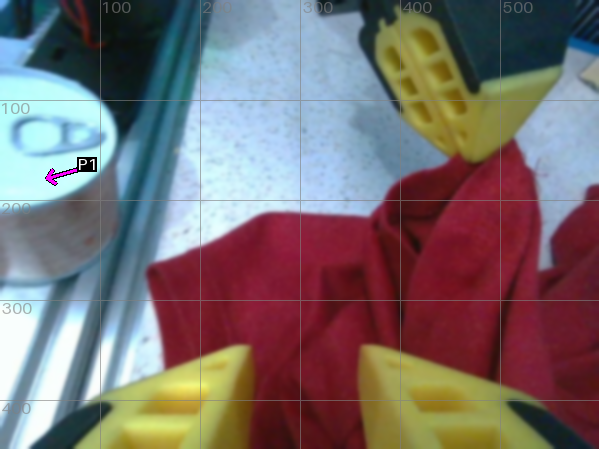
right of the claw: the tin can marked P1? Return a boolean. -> False
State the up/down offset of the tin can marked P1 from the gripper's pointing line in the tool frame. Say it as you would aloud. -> Up one inch.
